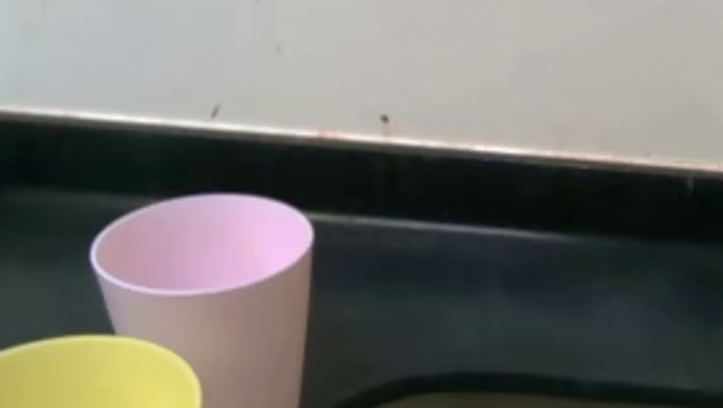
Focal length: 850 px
The distance between the lens and point (550, 144) is 47.2 centimetres.
Taking depth into account, point (74, 92) and point (3, 391) are 28.0 centimetres apart.
Point (583, 341) appears at a camera distance of 38.2 centimetres.
Point (550, 237) lies at roughly 47.1 centimetres from the camera.
The distance of point (583, 341) from point (74, 37) is about 32.4 centimetres.
